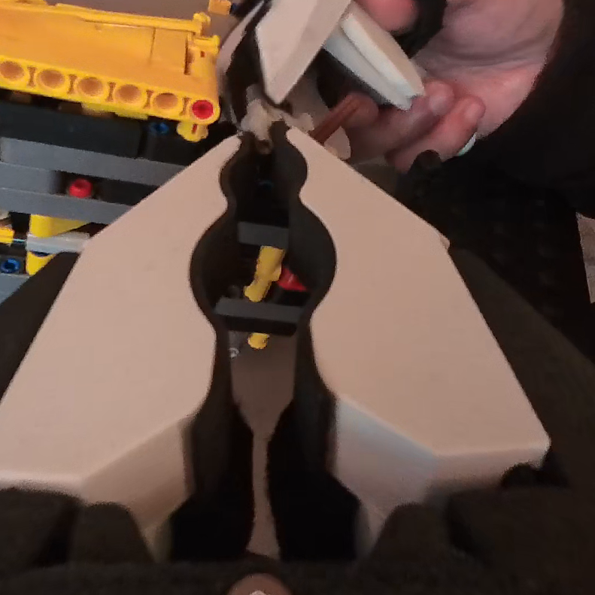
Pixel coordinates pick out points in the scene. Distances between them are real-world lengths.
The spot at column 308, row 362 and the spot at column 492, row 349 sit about 2.4 centimetres from each other.
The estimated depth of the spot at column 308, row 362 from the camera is 8.3 centimetres.
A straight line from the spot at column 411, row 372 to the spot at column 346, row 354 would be 0.8 centimetres long.
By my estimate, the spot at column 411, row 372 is 7.9 centimetres from the camera.
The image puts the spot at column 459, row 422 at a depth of 7.4 centimetres.
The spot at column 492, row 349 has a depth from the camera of 8.2 centimetres.
